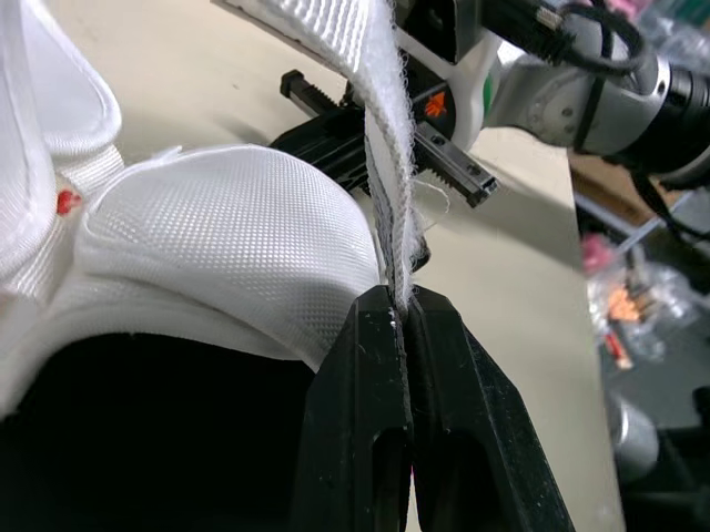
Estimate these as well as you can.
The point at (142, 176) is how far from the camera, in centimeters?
Close to 10.5cm.
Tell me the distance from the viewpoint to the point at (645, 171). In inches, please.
Maybe 10.4in.
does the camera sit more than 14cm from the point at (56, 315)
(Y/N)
N
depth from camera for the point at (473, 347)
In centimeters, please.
Roughly 7.1cm from the viewpoint.
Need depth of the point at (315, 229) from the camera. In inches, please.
4.3in.
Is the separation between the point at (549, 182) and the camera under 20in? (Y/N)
Y
